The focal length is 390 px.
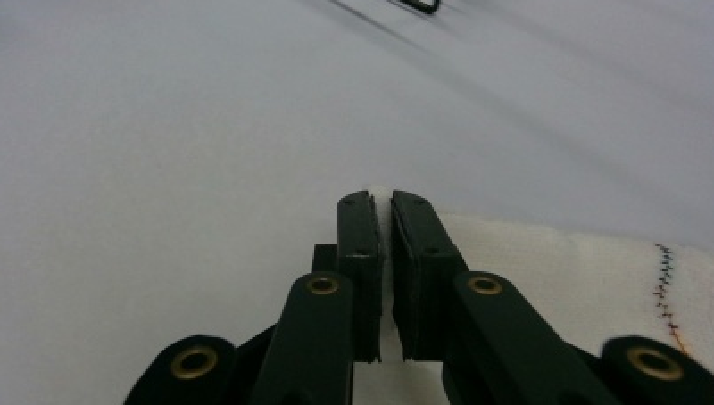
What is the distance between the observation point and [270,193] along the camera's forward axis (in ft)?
0.522

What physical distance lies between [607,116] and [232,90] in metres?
0.178

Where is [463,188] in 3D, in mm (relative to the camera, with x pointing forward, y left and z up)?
(162, -44, 6)

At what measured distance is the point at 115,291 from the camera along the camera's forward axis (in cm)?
13.8

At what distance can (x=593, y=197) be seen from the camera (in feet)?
0.526

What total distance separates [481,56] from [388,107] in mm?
61

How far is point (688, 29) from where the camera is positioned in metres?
0.214

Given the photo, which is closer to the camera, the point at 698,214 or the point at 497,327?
the point at 497,327

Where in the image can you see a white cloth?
(586, 279)

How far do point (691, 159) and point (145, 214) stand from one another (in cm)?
23.2

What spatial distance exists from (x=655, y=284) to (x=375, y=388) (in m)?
0.095

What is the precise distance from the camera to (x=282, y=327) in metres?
0.060

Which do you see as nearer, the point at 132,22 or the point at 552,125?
the point at 552,125

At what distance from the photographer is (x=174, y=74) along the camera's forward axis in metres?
0.193

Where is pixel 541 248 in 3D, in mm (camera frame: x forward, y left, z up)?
(133, -63, -16)

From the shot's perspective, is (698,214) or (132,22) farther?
(132,22)

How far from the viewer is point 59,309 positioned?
0.441ft

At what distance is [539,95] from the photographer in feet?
0.617
